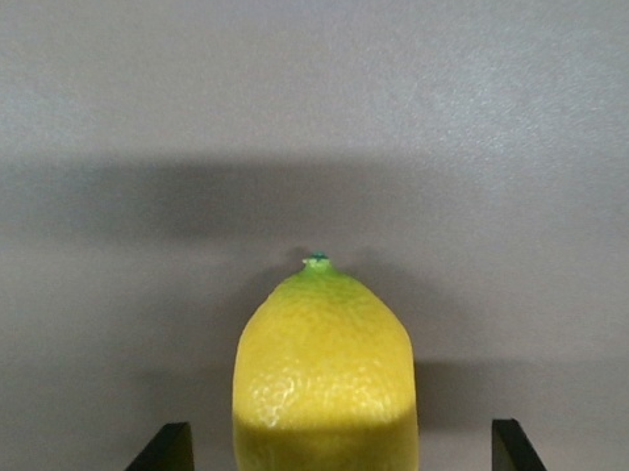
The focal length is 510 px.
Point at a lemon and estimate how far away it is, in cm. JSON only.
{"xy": [325, 415], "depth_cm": 13.3}
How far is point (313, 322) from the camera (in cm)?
14.2
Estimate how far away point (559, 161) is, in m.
0.178
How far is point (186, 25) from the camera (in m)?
0.169
